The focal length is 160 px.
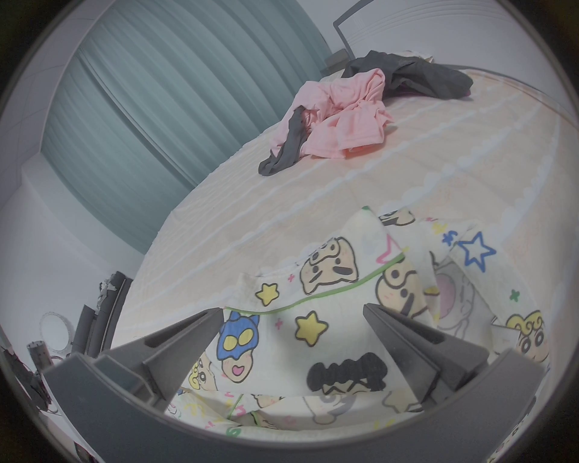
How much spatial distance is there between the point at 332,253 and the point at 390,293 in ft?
0.16

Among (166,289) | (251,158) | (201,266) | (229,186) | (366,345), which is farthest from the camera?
(251,158)

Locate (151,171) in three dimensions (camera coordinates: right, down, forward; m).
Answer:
(-1.386, -0.611, 1.190)

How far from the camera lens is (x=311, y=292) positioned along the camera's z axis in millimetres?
106

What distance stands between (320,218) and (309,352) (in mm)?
128

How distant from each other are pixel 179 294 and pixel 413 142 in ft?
1.48

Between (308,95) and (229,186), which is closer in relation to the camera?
(308,95)

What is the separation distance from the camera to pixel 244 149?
871 mm

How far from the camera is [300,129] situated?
287 millimetres

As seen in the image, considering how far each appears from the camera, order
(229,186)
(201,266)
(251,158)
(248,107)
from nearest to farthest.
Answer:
(201,266) → (229,186) → (251,158) → (248,107)

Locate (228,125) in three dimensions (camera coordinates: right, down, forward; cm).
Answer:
(-51.5, -90.7, 112.6)

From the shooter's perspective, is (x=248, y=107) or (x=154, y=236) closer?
(x=248, y=107)

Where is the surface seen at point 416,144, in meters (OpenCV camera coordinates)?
(0.168, -0.114, 0.152)

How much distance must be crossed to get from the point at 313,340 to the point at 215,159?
1.58 meters

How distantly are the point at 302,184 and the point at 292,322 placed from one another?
0.19 metres

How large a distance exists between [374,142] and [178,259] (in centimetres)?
48.7

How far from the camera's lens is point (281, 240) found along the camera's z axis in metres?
0.18

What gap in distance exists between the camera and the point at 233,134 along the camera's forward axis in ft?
3.89

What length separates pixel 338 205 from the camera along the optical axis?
0.547 ft

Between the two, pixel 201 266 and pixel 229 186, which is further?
pixel 229 186

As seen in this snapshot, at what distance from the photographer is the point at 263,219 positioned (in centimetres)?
23.3

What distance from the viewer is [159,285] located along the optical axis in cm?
34.2

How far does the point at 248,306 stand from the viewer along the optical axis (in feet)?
0.42
